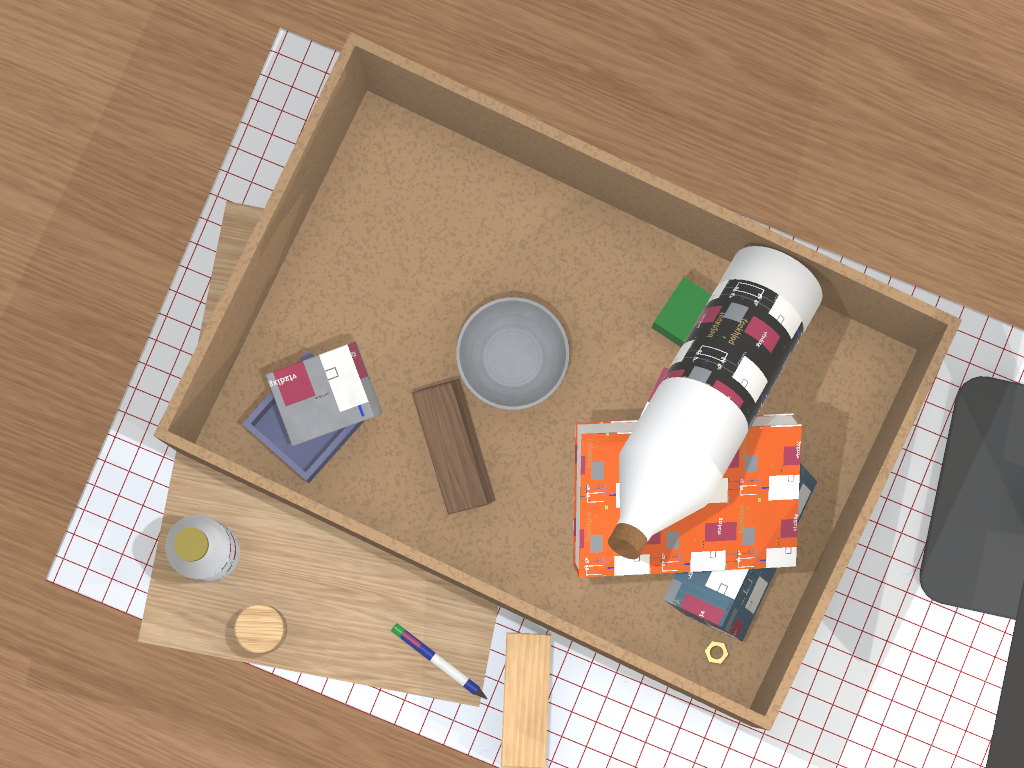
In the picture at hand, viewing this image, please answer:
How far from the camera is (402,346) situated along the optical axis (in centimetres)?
300.7

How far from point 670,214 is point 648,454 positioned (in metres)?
0.296

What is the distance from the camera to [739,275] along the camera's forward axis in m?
2.807

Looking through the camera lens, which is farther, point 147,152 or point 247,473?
point 147,152

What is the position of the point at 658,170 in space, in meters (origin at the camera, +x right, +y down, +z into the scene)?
(0.169, -0.246, 3.640)

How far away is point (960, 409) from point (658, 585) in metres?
0.331

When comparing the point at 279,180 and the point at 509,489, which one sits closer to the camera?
the point at 279,180

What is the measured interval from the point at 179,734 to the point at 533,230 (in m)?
0.879

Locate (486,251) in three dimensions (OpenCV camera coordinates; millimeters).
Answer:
(-24, -126, 3016)

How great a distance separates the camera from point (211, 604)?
2.988m

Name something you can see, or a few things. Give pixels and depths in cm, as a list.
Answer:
- block (525, 700): 293.4 cm
- pen (437, 660): 297.3 cm

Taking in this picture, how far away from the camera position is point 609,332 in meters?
3.008

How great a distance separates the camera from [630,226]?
3017 millimetres

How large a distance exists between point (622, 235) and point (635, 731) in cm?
47.1

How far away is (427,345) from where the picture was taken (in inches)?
118.40

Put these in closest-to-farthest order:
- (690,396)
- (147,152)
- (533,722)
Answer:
(690,396)
(533,722)
(147,152)

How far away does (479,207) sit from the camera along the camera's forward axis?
3019 millimetres

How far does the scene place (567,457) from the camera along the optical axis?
2.997 m
